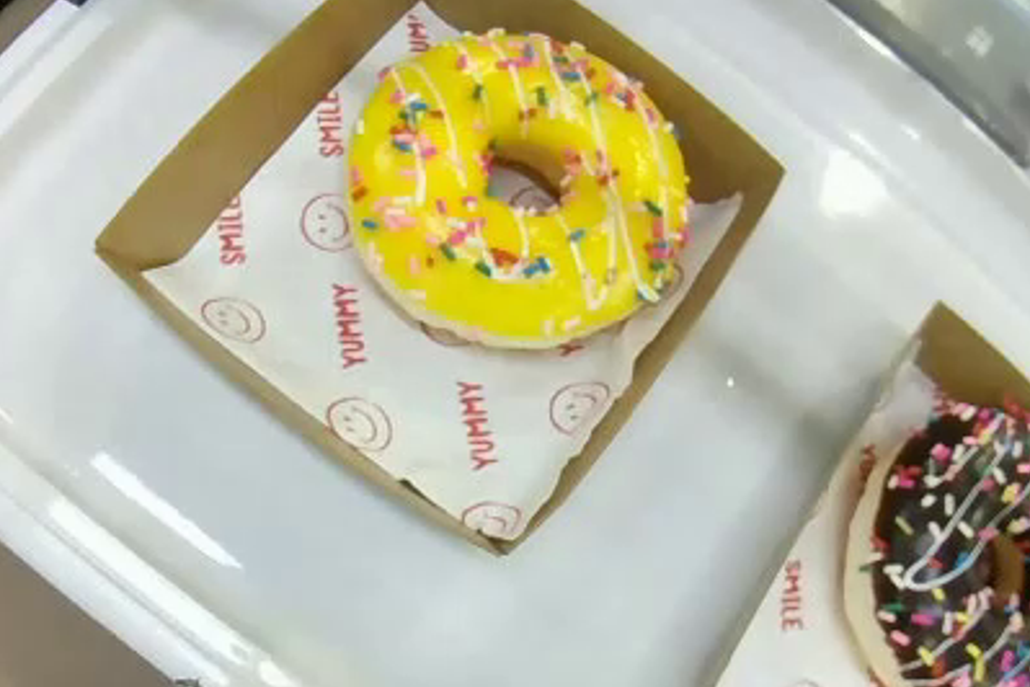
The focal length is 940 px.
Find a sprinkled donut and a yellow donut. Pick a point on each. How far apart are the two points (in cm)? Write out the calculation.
Sprinkled donut: at (974, 561), depth ≈ 22.5 cm
Yellow donut: at (496, 275), depth ≈ 22.9 cm
Difference in the image plane ≈ 15.0 cm
Depth difference = 22.9 - 22.5 = 0.4 cm
Total distance = sqrt(difference in the image plane^2 + depth difference^2) = sqrt(15.0^2 + 0.4^2) = 15.0 cm
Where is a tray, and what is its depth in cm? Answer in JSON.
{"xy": [274, 579], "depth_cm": 24.2}
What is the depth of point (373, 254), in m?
0.235
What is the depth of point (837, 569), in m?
0.261
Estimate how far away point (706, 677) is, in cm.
25.2
